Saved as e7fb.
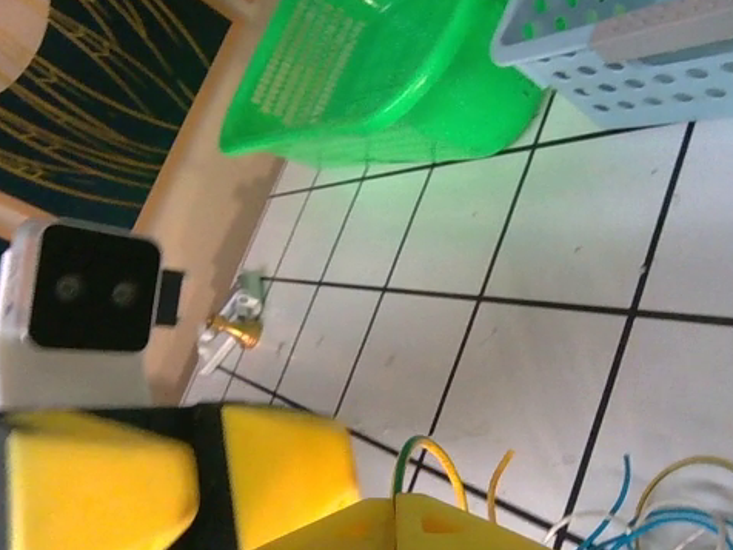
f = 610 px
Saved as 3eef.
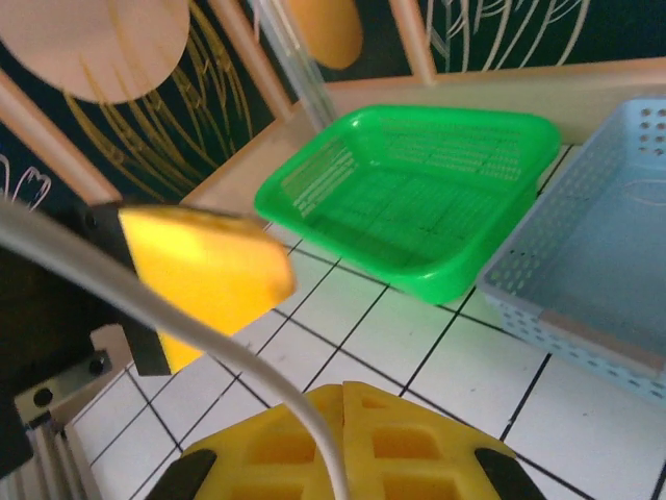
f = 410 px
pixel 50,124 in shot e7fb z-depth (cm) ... 66.6
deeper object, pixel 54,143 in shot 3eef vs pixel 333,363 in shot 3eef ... pixel 54,143 in shot 3eef
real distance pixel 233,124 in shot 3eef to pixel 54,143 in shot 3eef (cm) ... 28.0
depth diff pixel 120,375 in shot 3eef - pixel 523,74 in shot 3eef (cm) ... 10.2
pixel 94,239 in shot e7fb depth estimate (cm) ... 19.7
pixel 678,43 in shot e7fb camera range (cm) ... 21.2
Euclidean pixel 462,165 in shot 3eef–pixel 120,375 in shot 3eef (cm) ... 59.7
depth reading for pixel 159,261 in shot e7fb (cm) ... 21.3
